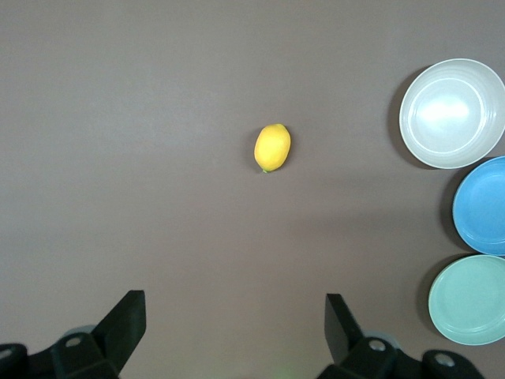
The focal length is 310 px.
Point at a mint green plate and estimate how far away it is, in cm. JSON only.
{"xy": [467, 294], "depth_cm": 63.0}
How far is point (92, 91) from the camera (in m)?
0.591
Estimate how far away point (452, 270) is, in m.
0.620
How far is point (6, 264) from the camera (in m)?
0.655
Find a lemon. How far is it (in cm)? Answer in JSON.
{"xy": [272, 146], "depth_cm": 53.8}
